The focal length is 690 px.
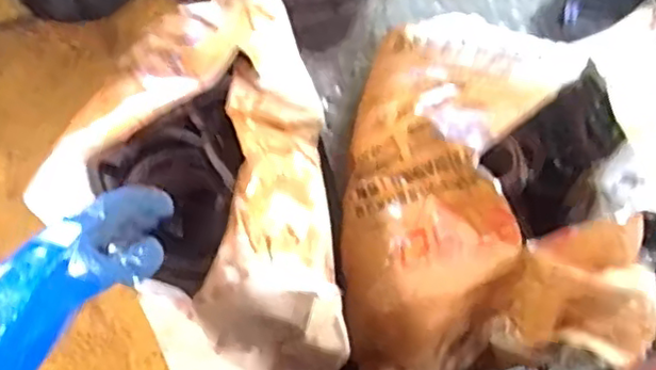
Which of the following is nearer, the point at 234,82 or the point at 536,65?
the point at 234,82

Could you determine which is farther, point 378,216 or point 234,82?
point 378,216

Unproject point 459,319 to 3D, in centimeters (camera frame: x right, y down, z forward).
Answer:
(13.4, 14.4, 76.3)

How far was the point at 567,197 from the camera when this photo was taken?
90.3cm

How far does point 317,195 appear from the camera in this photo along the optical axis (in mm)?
734

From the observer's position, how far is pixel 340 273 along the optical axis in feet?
2.742

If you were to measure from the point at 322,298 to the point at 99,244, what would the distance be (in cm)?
20.9

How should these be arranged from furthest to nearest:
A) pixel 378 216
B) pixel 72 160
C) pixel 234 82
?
pixel 378 216, pixel 234 82, pixel 72 160

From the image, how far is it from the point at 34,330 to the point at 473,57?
65.0cm

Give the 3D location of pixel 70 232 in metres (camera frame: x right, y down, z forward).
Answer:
(-0.186, 0.035, 0.470)

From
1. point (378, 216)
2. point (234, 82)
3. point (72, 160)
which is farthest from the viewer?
point (378, 216)

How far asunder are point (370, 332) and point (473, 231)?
0.528 feet

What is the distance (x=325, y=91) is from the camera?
97.5cm

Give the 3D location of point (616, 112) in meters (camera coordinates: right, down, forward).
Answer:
(0.339, -0.086, 0.911)

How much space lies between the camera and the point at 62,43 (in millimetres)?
943

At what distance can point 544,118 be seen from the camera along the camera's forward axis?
3.041 feet

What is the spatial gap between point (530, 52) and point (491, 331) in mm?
337

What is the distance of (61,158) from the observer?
1.983 feet

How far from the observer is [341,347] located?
67.6cm

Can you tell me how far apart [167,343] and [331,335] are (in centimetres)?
22.7

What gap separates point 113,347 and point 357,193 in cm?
35.3

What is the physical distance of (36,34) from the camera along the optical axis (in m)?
0.935

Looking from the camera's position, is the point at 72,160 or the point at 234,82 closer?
the point at 72,160
